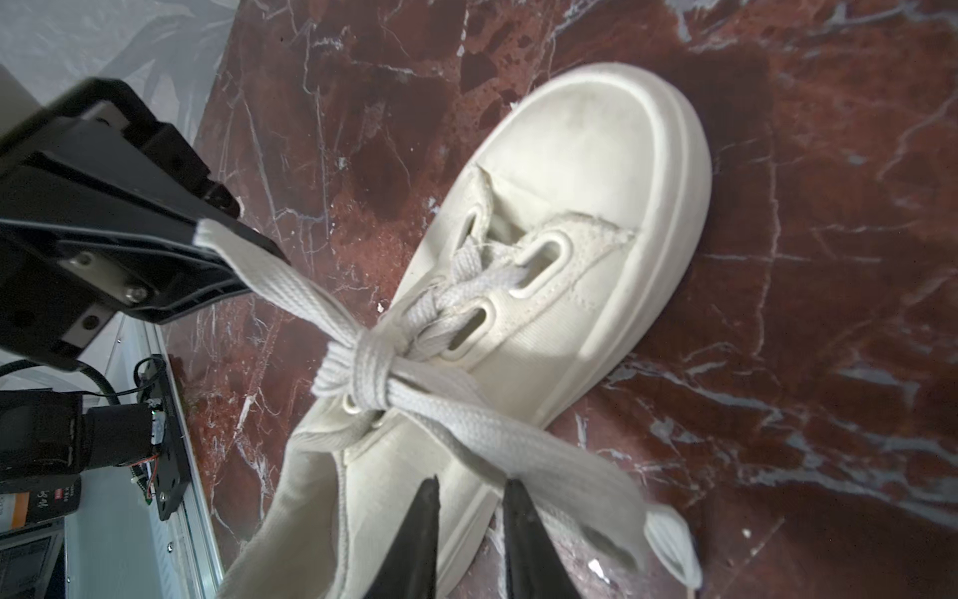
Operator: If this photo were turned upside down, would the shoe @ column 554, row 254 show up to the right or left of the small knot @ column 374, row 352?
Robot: Left.
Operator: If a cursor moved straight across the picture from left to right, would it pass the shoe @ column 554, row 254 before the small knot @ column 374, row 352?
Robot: No.
